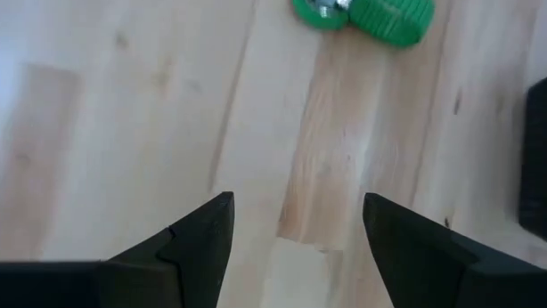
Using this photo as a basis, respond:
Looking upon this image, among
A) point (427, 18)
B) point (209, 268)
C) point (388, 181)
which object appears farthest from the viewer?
point (388, 181)

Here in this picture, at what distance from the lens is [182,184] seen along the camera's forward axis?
17.7cm

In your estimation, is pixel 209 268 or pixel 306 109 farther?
pixel 306 109

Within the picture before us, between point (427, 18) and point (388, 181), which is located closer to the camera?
point (427, 18)

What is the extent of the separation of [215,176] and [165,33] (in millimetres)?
96

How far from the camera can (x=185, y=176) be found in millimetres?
178

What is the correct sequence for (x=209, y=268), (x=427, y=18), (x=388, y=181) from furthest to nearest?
(x=388, y=181)
(x=427, y=18)
(x=209, y=268)

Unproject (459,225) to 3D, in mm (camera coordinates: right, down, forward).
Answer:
(115, 44, 178)

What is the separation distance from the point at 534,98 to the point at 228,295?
0.217 m

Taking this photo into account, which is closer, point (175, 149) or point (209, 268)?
point (209, 268)

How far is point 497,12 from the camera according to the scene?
18.4 centimetres

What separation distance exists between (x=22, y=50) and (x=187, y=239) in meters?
0.196

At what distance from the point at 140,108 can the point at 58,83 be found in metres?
0.054

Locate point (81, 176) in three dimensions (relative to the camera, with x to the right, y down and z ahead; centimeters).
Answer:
(-11.9, 1.4, 17.7)

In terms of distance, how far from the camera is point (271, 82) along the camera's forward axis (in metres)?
0.181

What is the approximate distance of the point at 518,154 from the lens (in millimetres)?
181

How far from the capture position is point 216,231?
8.2 centimetres

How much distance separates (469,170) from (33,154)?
0.891 feet

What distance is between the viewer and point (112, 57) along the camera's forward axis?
18.0cm

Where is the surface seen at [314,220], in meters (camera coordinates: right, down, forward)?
(0.025, 0.041, 0.178)

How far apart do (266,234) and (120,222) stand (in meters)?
0.090

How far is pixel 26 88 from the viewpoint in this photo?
0.179 metres

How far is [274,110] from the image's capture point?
18.0 centimetres
